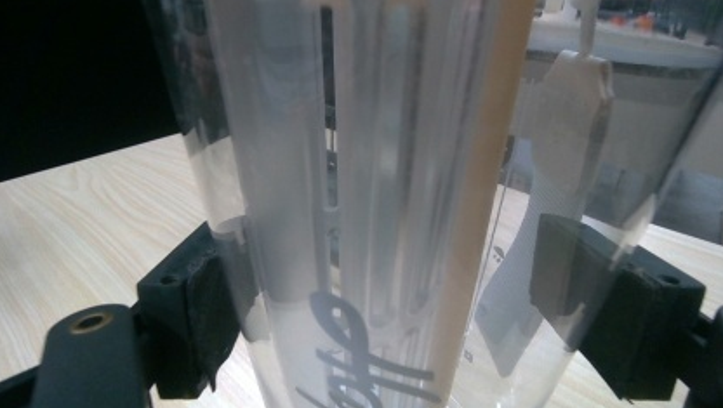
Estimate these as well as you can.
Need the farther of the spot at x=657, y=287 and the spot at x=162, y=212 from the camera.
The spot at x=162, y=212.
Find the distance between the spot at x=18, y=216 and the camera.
Approximately 15.0 inches.
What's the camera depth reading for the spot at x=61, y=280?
Approximately 11.9 inches.
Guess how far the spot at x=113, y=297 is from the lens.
Approximately 11.3 inches.
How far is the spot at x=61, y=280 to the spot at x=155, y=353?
Approximately 12.5 inches.
